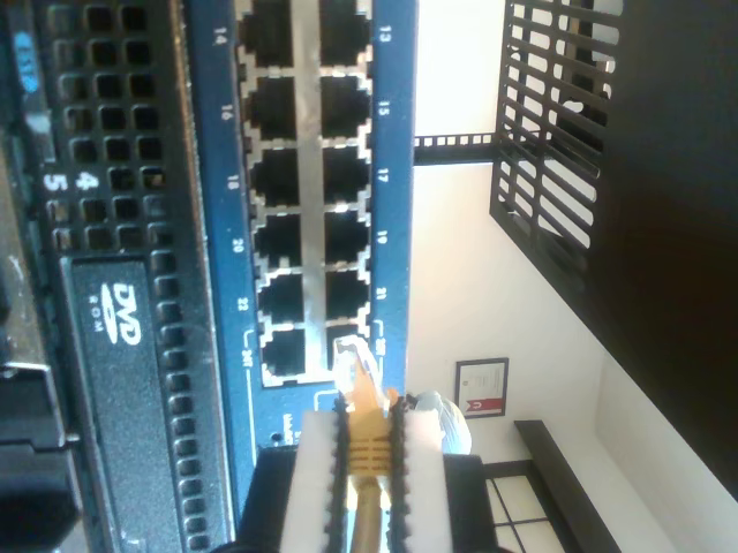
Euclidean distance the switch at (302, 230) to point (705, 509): 417 centimetres.
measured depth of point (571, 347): 461 centimetres.
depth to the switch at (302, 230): 15 centimetres.
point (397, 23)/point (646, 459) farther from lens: Point (646, 459).
